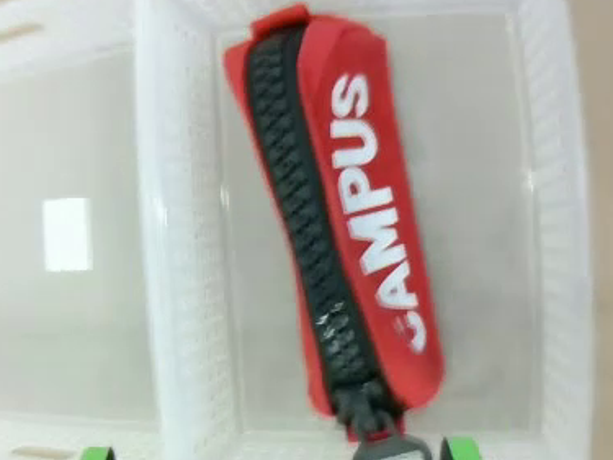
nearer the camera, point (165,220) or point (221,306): point (165,220)
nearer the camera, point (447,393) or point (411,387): point (411,387)
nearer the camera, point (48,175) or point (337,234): point (337,234)
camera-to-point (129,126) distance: 0.38 m
